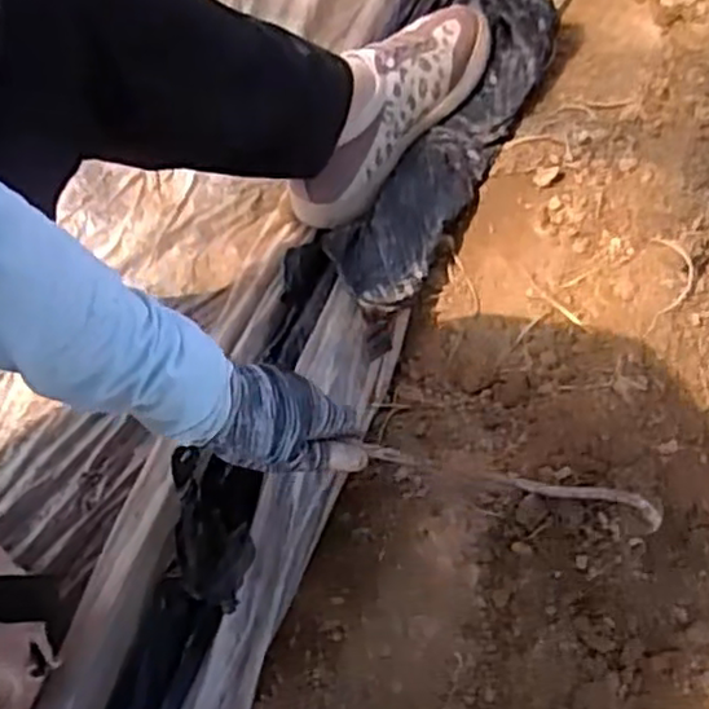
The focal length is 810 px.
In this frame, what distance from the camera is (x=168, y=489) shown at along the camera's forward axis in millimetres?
675

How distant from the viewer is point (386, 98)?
772mm

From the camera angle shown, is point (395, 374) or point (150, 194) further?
point (150, 194)

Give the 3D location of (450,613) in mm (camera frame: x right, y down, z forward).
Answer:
(76, 203, 600)

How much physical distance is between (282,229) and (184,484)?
27.2 centimetres

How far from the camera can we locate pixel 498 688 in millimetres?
567

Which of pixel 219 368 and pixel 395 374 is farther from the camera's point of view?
pixel 395 374

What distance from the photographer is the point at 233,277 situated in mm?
788

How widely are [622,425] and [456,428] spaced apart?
0.446 ft

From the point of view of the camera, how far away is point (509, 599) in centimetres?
58.3

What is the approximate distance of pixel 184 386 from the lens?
1.678ft

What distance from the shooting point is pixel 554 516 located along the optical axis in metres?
0.591

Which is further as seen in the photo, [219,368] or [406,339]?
[406,339]

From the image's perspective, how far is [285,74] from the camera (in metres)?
0.669

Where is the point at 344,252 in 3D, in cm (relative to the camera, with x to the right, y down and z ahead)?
(-0.6, -8.1, 75.1)

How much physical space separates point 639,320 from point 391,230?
228 mm

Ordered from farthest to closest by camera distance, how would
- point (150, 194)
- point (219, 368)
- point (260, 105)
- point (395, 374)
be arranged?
point (150, 194), point (395, 374), point (260, 105), point (219, 368)

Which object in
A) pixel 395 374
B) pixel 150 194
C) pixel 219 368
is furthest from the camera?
pixel 150 194

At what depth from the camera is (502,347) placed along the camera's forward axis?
0.718 m

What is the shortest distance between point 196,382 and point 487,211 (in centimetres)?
37.4

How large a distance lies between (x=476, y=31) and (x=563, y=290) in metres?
0.267

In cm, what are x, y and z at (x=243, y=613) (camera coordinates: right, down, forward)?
(-8.9, 21.0, 62.5)

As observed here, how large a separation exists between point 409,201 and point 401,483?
0.267 metres
